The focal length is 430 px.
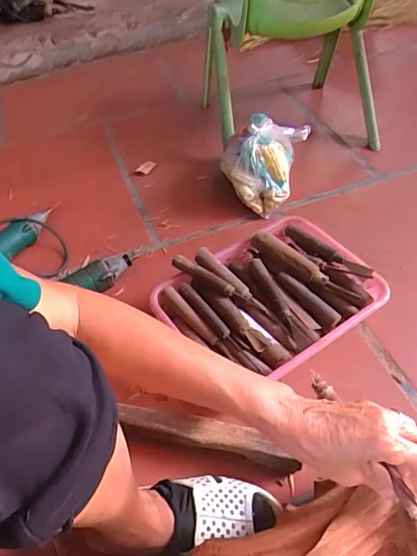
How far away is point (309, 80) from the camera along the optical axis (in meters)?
1.33

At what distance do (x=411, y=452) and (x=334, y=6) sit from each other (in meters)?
0.89

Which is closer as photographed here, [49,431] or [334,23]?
[49,431]

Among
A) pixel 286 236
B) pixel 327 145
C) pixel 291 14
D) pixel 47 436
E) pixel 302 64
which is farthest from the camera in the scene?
pixel 302 64

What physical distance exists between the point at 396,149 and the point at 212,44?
1.716 feet

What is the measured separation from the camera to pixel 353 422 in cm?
35.9

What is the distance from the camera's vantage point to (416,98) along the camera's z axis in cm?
114.9

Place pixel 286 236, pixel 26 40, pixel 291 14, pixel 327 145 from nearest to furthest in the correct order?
pixel 286 236
pixel 291 14
pixel 327 145
pixel 26 40

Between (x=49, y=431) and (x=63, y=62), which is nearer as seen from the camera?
(x=49, y=431)

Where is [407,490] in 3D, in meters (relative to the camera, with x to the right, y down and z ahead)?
(0.177, 0.189, 0.380)

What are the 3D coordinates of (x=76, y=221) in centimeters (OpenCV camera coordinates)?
(-29.0, -12.3, 94.4)

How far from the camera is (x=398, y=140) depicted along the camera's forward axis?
3.510ft

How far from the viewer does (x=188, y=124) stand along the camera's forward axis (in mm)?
1281

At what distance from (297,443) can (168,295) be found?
0.35 metres

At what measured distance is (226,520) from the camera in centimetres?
49.9

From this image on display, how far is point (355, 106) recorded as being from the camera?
115.3cm

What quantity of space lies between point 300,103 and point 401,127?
1.073 feet

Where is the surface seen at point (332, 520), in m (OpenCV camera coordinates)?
(0.113, 0.221, 0.390)

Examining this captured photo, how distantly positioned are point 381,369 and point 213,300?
27.7 centimetres

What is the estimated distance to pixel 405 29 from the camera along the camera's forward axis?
1557 mm

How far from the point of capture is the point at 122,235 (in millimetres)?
883

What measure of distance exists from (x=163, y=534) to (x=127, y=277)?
0.44 m

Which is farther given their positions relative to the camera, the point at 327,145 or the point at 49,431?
the point at 327,145
